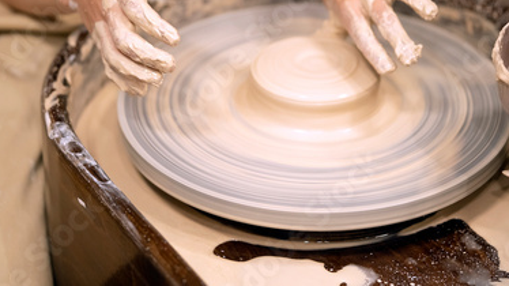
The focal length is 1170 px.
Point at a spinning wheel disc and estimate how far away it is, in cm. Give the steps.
Position in the image: (312, 140)
Edges: (121, 124), (505, 138)
Apparent size = sqrt((505 - 121)^2 + (138 - 124)^2) = 384 px
Actual size: about 29.5 cm
Depth = focal length * actual size / apparent size = 1170 * 29.5 / 384 = 89.9 cm
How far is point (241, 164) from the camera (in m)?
0.872
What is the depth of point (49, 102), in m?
0.891
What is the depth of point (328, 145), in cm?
88.9
